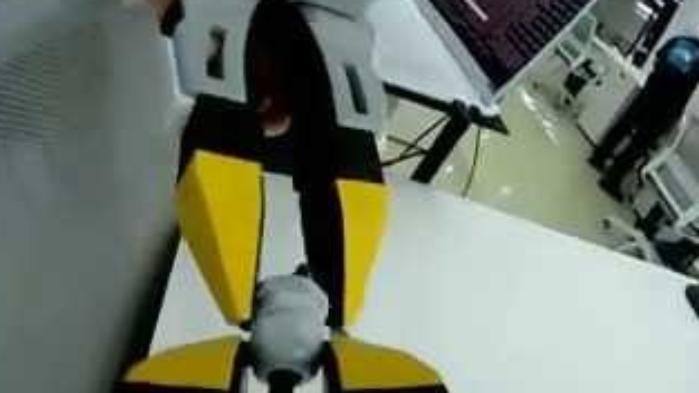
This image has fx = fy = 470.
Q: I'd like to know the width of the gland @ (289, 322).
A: 2.0 cm.
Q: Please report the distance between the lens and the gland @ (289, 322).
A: 11.8 cm.
